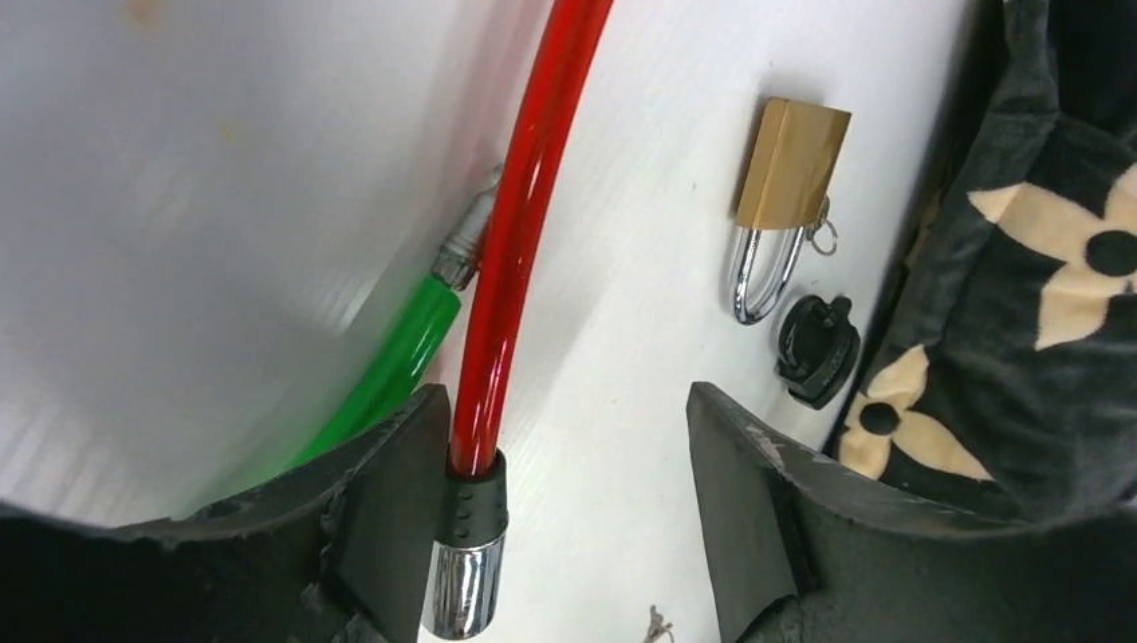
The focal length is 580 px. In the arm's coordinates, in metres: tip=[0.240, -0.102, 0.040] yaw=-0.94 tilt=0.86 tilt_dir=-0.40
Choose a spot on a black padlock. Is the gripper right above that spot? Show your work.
Black padlock: at (818, 338)
Going straight down, the gripper lands at: (493, 351)
Error right in the picture ≈ 0.225 m
Error up in the picture ≈ -0.080 m, ignoring height (the point only appears above the landing spot because of the viewpoint)
Picture right, in the arm's axes = (cos(yaw), sin(yaw)) = (cos(-0.94), sin(-0.94)) = (0.590, -0.808)
Picture up, in the arm's axes = (-sin(yaw), cos(yaw)) = (0.808, 0.590)
Move = error right × picture right + error up × picture up = 0.225 × (0.590, -0.808) + (-0.080) × (0.808, 0.590) = (0.068, -0.229) m
New position = tip + move = (0.240, -0.102) + (0.068, -0.229) = (0.308, -0.331) m
Distance to move = √(0.068² + (-0.229)²) = 0.239 m
Lined up (within 0.02 m)? 0.239 ≥ 0.02, so no
